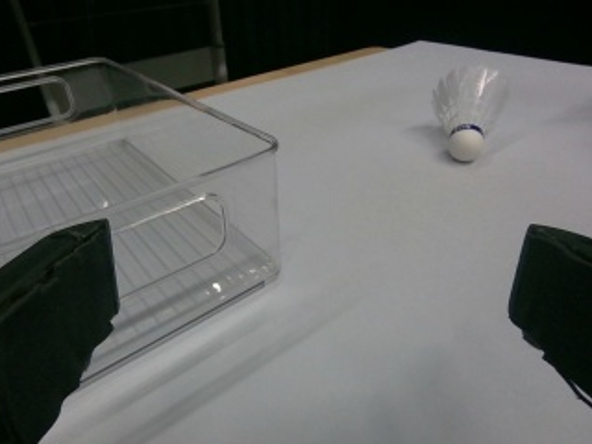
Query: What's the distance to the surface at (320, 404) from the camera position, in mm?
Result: Depth: 161 mm.
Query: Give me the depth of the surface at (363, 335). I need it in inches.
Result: 7.4 in or so.
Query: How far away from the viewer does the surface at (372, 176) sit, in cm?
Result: It's 30.7 cm away.
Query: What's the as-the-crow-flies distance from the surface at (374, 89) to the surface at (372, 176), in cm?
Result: Around 19.9 cm, point to point.
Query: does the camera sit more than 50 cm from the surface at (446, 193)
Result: No.
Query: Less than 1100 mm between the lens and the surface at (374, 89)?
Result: Yes.
